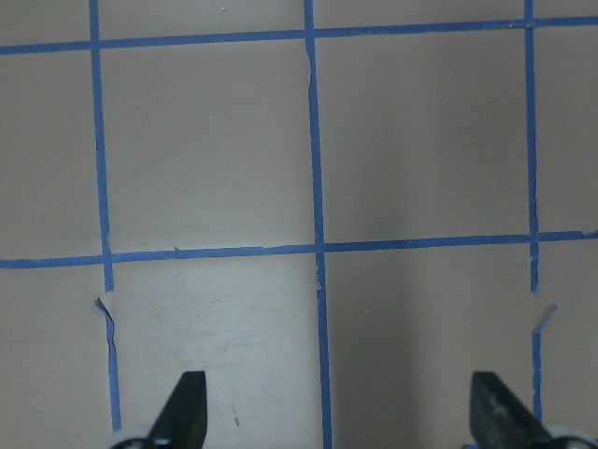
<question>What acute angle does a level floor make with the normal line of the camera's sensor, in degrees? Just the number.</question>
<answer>88</answer>
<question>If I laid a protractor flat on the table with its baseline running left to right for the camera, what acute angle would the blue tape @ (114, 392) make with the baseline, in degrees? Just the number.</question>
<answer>84</answer>
